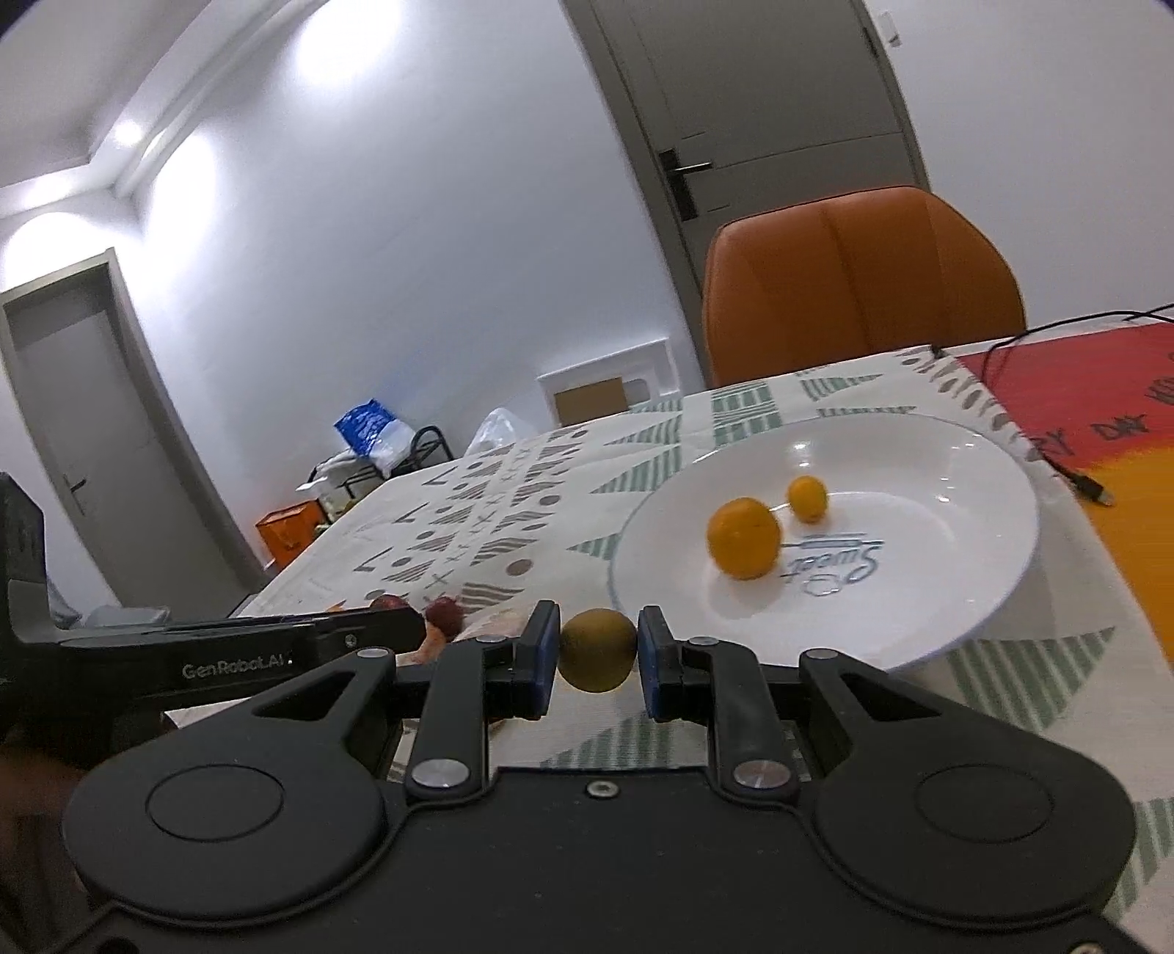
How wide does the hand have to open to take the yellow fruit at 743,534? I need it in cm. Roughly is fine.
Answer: 4
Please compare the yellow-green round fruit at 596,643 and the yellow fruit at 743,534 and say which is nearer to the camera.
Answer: yellow-green round fruit
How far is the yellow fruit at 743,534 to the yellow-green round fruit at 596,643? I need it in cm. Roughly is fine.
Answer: 15
